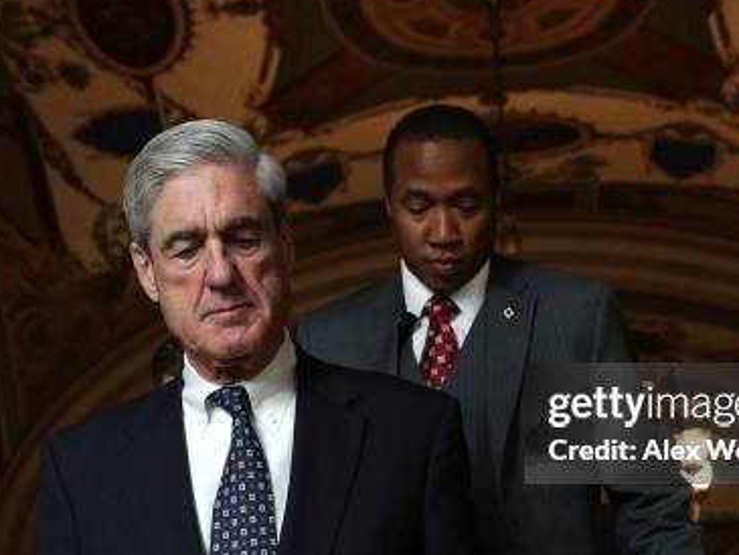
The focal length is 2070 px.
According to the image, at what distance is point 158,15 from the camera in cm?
1188

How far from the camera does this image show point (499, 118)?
12404 mm

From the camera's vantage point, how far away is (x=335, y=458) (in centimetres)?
277

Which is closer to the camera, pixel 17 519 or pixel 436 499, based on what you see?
pixel 436 499

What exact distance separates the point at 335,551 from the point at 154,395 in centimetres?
38

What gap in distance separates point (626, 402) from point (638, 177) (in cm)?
1064

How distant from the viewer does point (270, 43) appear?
1217 cm

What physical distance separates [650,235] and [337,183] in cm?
247

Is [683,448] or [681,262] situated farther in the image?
[681,262]

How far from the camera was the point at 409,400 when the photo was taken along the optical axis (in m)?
2.89

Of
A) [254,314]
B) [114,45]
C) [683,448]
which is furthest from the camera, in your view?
[114,45]

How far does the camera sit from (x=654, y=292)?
49.9 feet

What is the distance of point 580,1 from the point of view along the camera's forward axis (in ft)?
39.3

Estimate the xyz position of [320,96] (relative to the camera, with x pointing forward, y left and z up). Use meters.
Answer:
(12.83, 0.30, 1.12)

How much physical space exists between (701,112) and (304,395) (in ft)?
34.3

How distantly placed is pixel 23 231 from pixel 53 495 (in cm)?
1109

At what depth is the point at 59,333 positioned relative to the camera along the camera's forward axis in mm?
14618

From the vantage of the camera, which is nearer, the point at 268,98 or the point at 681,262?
the point at 268,98

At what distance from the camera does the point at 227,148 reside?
282 cm

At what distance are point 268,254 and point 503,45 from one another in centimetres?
985

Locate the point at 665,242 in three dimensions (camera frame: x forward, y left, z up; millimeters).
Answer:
(14959, -2142, 257)

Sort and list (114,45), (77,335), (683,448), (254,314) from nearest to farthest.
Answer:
(254,314) < (683,448) < (114,45) < (77,335)

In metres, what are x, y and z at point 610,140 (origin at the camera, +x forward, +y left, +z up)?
(13.61, -1.59, 0.90)
